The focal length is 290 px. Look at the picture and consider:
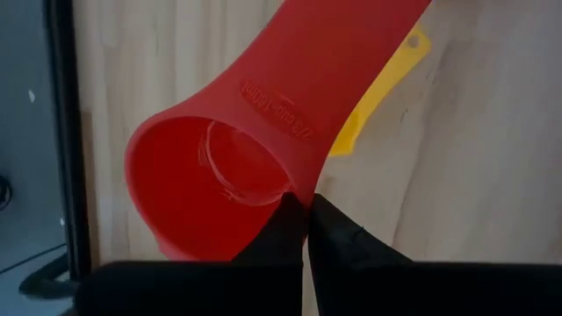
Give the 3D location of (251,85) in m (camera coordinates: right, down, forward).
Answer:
(-0.011, -0.027, 0.102)

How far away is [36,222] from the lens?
41.5cm

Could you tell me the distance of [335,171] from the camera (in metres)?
0.285

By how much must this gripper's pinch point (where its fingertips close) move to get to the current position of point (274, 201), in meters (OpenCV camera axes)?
(-0.014, 0.000, 0.026)

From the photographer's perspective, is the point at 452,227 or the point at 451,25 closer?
the point at 451,25

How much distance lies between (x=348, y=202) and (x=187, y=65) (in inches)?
8.59

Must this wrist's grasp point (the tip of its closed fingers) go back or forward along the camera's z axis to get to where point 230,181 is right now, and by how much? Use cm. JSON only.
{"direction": "forward", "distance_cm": 3.0}

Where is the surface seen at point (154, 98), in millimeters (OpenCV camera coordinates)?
(-142, -69, 315)

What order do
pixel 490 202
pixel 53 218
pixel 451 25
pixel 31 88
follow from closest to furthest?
pixel 451 25
pixel 490 202
pixel 31 88
pixel 53 218

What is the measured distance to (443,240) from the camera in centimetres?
27.5

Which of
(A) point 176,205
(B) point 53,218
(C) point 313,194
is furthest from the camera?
(B) point 53,218

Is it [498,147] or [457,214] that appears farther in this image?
[457,214]

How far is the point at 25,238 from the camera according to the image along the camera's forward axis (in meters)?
0.432

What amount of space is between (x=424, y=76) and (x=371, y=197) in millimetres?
120

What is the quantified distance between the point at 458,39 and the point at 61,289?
565 millimetres

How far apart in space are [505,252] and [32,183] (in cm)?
57.7

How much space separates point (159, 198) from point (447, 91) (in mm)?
240

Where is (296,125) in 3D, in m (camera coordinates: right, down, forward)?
(0.005, -0.012, 0.102)

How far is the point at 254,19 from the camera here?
26.6cm

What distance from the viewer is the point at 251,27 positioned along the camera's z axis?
0.881ft

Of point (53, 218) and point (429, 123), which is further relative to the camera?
point (53, 218)

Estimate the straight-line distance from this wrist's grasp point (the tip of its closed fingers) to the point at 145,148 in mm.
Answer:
70

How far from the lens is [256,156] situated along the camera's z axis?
137mm

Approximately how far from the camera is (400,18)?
0.345ft

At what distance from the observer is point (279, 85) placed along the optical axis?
102mm

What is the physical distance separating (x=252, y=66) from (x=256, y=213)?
0.068 m

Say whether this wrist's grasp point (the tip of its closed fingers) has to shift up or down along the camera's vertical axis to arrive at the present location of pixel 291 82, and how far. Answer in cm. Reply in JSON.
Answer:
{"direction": "up", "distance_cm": 4.7}
